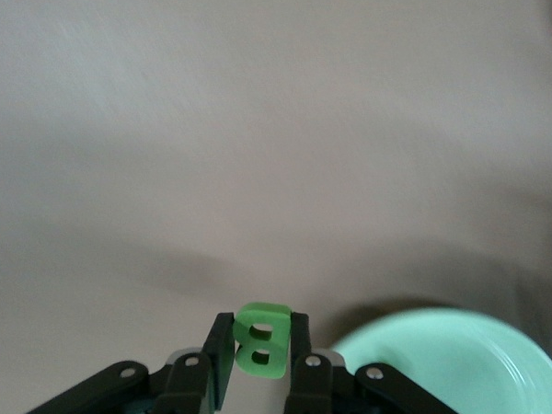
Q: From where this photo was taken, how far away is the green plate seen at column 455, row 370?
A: approx. 9.9 inches
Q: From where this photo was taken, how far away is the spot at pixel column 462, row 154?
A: approx. 9.4 inches
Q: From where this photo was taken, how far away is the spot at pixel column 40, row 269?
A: approx. 9.9 inches
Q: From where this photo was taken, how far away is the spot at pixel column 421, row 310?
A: approx. 9.9 inches
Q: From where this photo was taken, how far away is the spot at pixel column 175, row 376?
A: approx. 4.3 inches
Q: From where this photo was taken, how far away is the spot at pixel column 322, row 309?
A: approx. 9.9 inches
